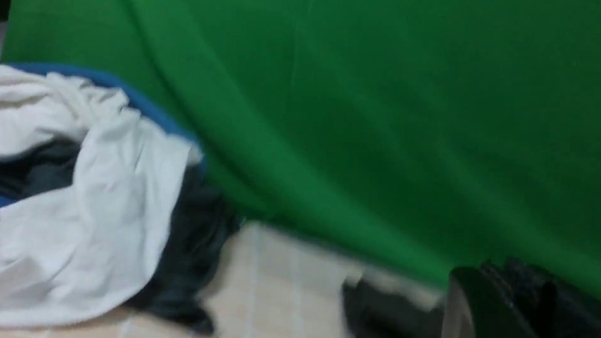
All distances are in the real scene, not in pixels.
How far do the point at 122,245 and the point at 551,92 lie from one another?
19.05 inches

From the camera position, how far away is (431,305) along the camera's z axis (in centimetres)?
65.8

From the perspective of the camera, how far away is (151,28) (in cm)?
64.1

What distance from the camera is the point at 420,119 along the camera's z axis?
25.87 inches

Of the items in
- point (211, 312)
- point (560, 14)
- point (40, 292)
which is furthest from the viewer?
point (560, 14)

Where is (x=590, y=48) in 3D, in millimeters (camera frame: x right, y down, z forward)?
(310, -129, 626)

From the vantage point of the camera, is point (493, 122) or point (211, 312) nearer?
point (211, 312)

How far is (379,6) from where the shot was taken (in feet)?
2.044

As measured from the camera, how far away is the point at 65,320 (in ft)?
1.281

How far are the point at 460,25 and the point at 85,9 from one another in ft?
1.386

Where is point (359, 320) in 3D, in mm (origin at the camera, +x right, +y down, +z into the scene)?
(57, 147, 560)

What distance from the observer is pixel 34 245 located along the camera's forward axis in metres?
0.414

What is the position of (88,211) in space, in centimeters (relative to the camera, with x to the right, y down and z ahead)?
(-16.5, 3.3, 44.1)

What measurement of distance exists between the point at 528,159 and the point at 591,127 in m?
0.074

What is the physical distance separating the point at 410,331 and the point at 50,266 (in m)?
0.333

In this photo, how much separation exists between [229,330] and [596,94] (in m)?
0.471

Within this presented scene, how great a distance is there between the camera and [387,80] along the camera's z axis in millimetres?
646

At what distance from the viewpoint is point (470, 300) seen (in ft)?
0.331

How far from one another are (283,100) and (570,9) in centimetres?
31.9

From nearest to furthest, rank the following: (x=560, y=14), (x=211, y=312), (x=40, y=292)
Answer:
(x=40, y=292) < (x=211, y=312) < (x=560, y=14)

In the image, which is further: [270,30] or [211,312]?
[270,30]

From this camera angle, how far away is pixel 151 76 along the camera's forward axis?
662mm

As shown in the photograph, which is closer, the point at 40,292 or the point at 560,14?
the point at 40,292
